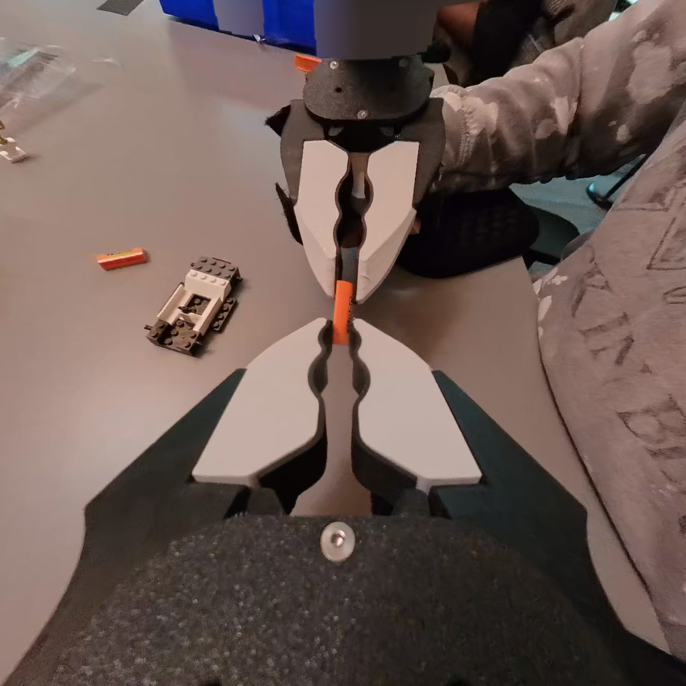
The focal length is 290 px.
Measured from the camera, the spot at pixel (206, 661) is 37 mm away.
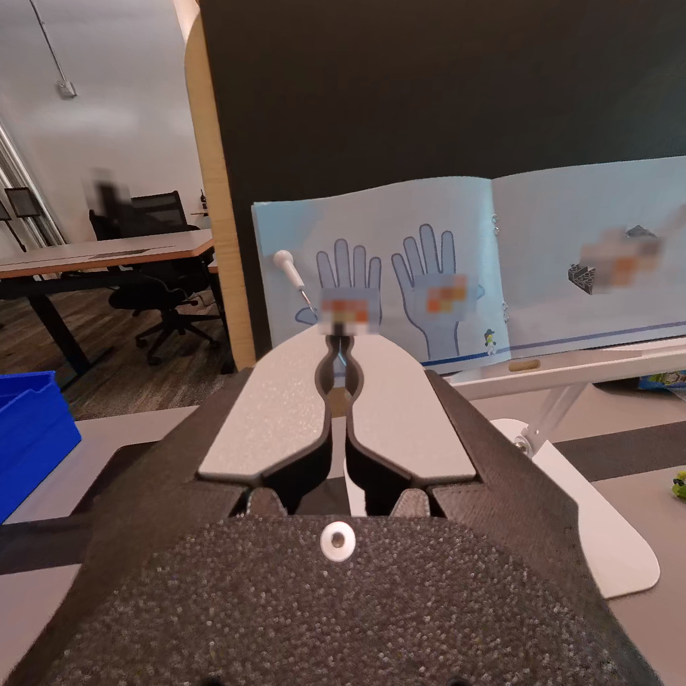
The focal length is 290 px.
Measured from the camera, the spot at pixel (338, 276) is 156 mm away.
